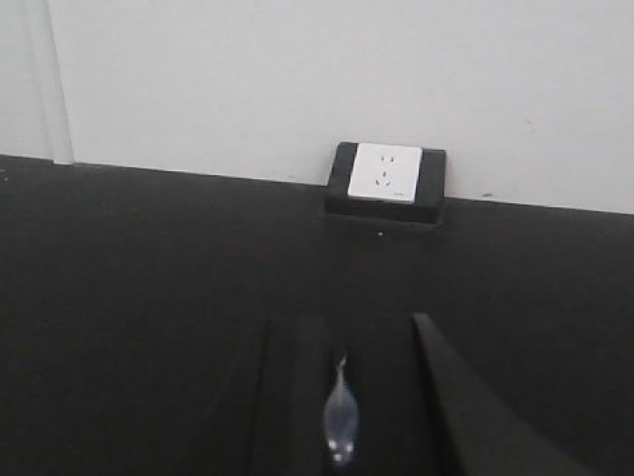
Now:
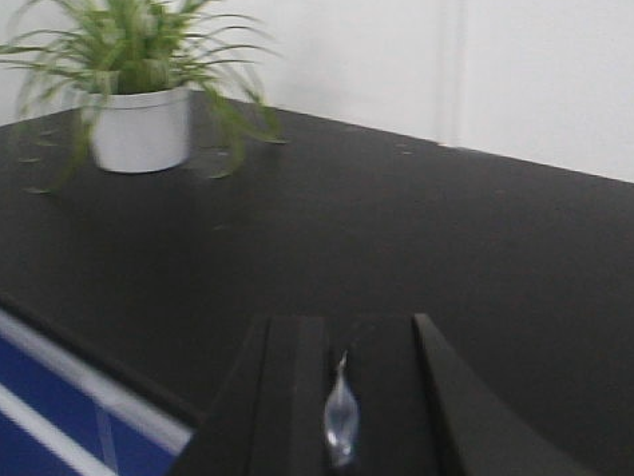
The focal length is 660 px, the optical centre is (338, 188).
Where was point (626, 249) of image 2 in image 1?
[225, 255]
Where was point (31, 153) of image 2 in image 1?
out of view
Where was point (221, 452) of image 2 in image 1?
on the gripper
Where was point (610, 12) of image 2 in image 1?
[194, 4]
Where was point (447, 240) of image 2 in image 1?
[20, 283]
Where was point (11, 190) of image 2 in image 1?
out of view
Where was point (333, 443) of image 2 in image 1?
moved
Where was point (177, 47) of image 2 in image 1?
out of view
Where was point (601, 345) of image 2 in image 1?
[165, 382]
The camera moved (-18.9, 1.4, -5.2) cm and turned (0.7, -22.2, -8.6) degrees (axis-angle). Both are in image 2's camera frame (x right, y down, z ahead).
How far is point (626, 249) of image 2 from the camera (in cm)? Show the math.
Same point in image 1: (225, 255)
Lens distortion: small
With the camera's turn undone = (225, 255) rotated by (-0.7, 22.2, 8.6) degrees = (474, 265)
Shift in x = 474 - 626 = -152 px
Pixels from centre = 474 - 338 = 136 px
Depth = (focal length * move right - pixels from centre * move ahead) / shift = (660 * (-18.9) - 136 * (-5.2)) / (-152) = (-12474 - (-707.2)) / (-152) = -11766.8 / (-152) = 77.4 cm
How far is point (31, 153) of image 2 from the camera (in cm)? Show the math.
Same point in image 1: out of view, so can't triangulate
Depth ~ 111.8 cm
